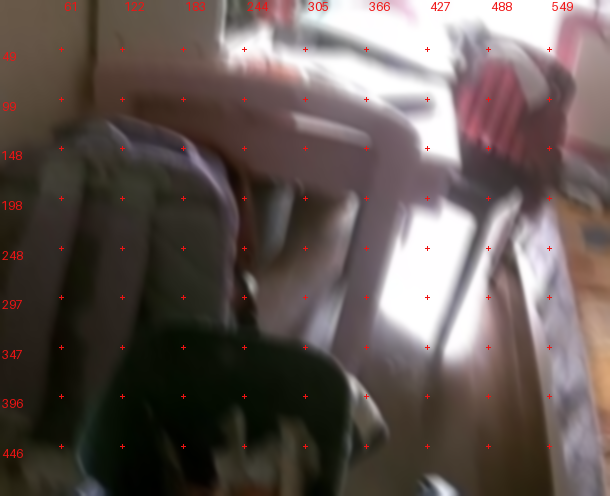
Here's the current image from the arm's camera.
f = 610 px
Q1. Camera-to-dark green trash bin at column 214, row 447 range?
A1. Approximately 66 cm.

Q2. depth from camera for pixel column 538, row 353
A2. 145 cm from the camera.

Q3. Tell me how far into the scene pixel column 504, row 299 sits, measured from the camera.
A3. About 197 cm.

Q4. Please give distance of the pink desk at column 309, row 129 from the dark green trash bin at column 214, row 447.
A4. Roughly 47 cm.

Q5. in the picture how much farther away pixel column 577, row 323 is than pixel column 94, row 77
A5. Just about 40 cm.

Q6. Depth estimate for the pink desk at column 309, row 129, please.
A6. Estimated at 89 cm.

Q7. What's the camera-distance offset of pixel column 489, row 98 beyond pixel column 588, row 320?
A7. Just about 60 cm.

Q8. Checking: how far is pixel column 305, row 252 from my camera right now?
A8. Estimated at 197 cm.

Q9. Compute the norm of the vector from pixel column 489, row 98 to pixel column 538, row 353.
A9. I get 83 cm.

